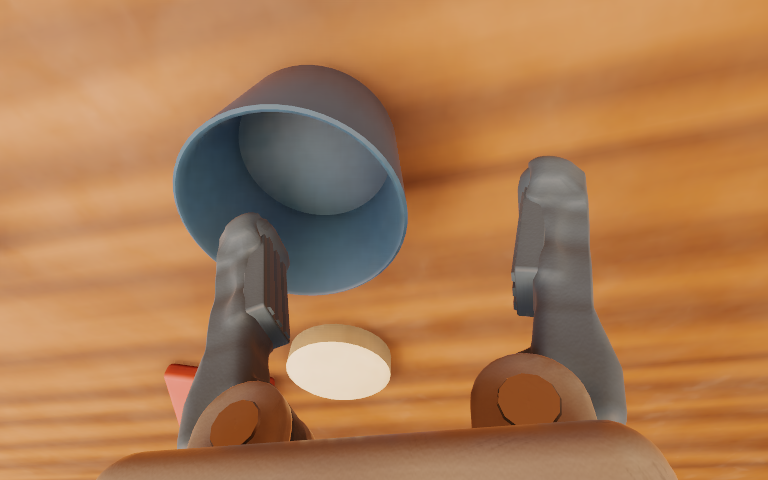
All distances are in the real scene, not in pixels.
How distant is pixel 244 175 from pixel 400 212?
0.265 ft

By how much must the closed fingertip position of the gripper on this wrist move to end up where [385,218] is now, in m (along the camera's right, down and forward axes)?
(-0.002, -0.001, 0.043)

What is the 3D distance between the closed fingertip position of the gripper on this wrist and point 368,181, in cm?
6.3

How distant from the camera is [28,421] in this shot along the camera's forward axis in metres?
0.379

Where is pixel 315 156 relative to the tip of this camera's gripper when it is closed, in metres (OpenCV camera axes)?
(-0.033, -0.029, 0.052)

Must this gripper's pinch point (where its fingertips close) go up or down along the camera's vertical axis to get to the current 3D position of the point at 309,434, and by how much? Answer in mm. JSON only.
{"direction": "down", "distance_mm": 47}

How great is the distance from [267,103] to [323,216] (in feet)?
0.280

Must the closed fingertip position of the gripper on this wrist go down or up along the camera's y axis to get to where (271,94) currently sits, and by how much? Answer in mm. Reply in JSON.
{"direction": "up", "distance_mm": 36}

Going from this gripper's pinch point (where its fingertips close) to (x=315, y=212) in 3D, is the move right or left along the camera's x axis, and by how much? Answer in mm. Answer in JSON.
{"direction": "left", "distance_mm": 36}

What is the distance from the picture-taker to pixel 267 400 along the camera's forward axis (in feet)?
0.240

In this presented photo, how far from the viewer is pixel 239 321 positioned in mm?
93

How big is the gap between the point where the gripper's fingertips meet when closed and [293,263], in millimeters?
68

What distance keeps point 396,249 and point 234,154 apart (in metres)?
0.082

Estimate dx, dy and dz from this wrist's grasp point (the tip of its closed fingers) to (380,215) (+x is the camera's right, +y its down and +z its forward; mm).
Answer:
(-4, -3, 49)

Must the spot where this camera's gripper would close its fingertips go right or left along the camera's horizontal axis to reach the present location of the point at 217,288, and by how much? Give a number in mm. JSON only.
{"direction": "left", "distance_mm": 47}

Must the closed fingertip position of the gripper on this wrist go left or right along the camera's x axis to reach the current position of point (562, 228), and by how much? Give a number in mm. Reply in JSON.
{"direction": "right", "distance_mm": 37}

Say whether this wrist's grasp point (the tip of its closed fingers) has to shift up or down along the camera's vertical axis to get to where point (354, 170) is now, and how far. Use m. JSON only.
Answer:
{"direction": "up", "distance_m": 0.023}

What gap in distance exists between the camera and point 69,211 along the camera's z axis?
21.2 cm

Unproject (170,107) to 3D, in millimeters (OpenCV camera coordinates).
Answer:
(-92, -57, 173)

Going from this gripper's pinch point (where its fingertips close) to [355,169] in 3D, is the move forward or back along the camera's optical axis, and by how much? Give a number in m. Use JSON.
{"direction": "forward", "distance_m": 0.055}
